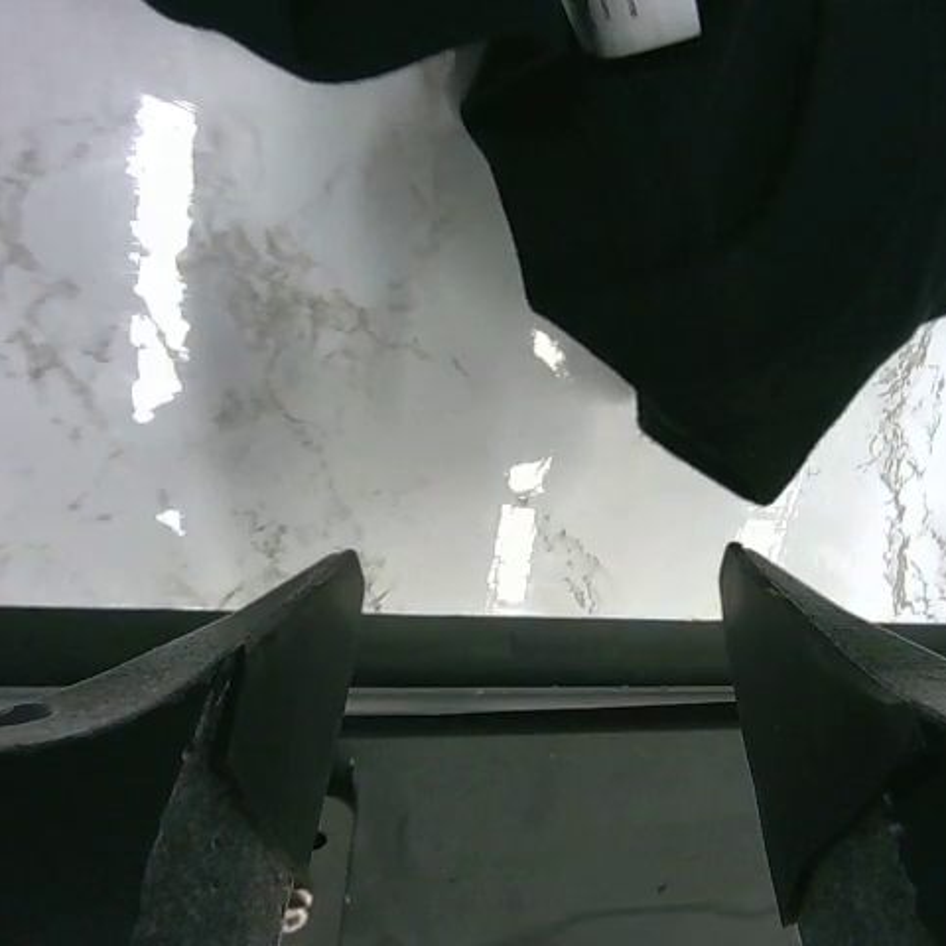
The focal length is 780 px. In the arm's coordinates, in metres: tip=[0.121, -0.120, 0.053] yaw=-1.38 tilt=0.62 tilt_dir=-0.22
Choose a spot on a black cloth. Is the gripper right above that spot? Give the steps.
Black cloth: pixel (745, 205)
Going straight down, the gripper lands at: (489, 500)
Gap right in the image ≈ 0.037 m
Gap up in the image ≈ 0.067 m
Image right, in the arm's axes = (cos(yaw), sin(yaw)) = (cos(-1.38), sin(-1.38)) = (0.190, -0.982)
Image up, in the arm's axes = (-sin(yaw), cos(yaw)) = (0.982, 0.190)
Move = gap right * image right + gap up * image up = 0.037 * (0.190, -0.982) + 0.067 * (0.982, 0.190) = (0.073, -0.024) m
Target = tip + move = (0.121, -0.120) + (0.073, -0.024) = (0.194, -0.144) m
Distance to move = sqrt(0.073^2 + (-0.024)^2) = 0.077 m
Lined up (within 0.02 m)? 0.077 >= 0.02, so no
